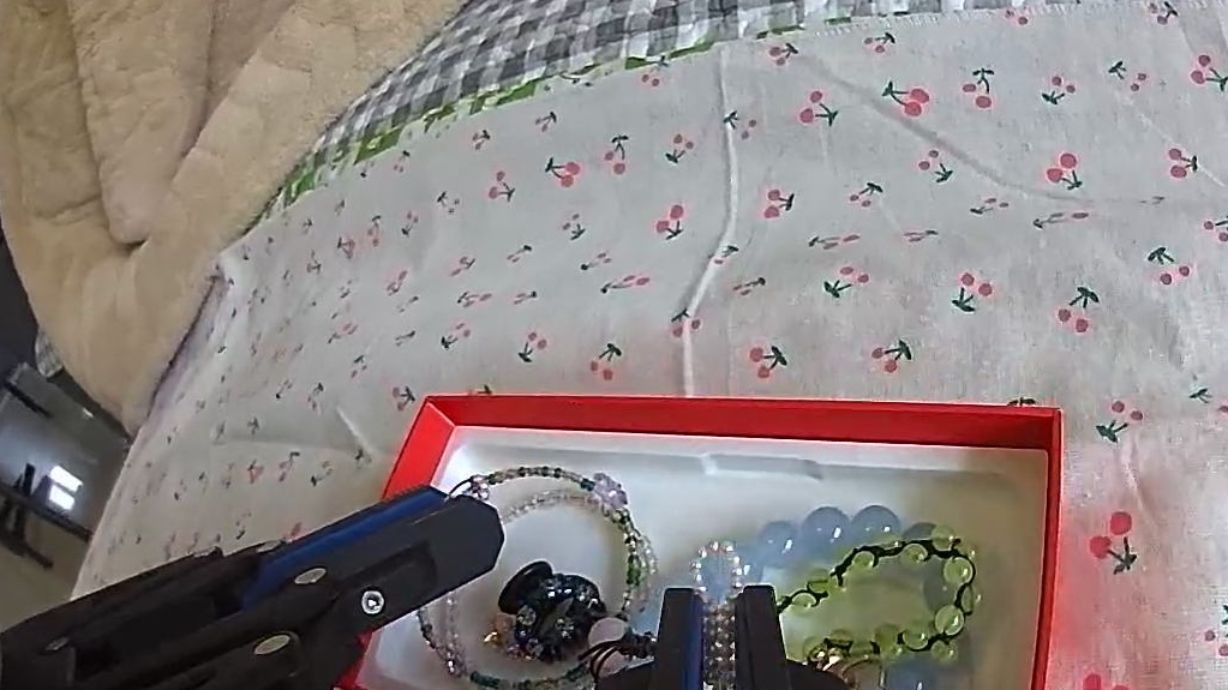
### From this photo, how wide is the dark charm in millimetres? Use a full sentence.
The real-world width of the dark charm is close to 23 millimetres.

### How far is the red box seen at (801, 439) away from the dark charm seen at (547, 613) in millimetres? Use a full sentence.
Measured point to point, the red box seen at (801, 439) and the dark charm seen at (547, 613) are 74 millimetres apart.

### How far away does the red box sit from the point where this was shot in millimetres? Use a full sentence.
The camera is separated from the red box by 176 millimetres.

